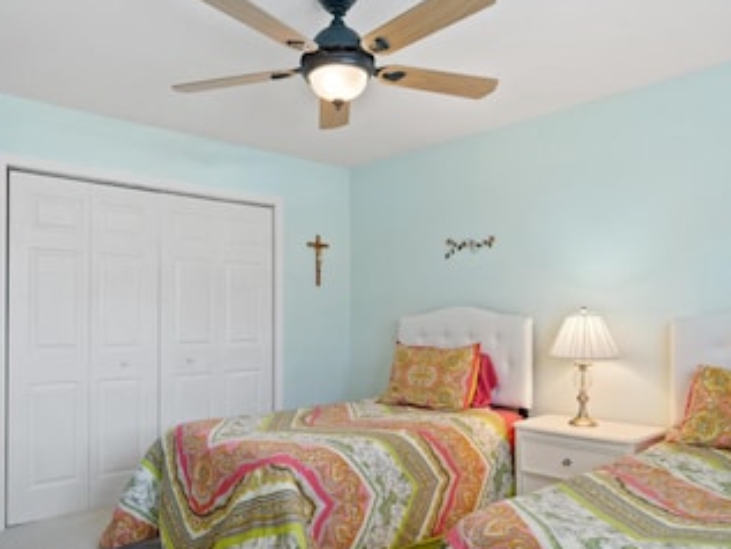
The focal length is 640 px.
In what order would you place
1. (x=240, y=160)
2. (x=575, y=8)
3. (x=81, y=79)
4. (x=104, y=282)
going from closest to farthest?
(x=575, y=8) < (x=81, y=79) < (x=104, y=282) < (x=240, y=160)

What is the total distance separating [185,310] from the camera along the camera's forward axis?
4237mm

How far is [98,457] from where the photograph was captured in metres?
3.76

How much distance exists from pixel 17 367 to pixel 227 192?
5.83 ft

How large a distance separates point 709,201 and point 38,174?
3599 millimetres

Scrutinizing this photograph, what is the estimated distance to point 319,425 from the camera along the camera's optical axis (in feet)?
10.6

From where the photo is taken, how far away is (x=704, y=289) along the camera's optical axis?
3340mm

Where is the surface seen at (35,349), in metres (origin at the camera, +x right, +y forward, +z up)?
(-1.90, 3.53, -0.43)

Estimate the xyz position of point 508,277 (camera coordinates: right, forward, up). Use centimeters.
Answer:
(89, 414, -3)

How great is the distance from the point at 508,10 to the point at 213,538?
97.4 inches

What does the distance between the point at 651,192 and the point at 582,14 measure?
1218mm

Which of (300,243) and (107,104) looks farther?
(300,243)

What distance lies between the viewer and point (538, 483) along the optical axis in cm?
333

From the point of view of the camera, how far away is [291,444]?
2.76m

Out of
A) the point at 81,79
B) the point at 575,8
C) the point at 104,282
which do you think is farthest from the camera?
the point at 104,282

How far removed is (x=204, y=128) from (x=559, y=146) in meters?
2.18

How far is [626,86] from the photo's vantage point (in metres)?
3.59

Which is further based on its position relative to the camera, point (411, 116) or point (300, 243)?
point (300, 243)

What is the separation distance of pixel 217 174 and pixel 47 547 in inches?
100.0

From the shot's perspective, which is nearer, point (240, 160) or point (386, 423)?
point (386, 423)

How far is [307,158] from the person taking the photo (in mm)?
4872

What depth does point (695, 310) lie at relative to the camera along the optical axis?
132 inches

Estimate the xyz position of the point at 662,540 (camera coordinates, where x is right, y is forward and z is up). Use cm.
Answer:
(75, 166, -69)
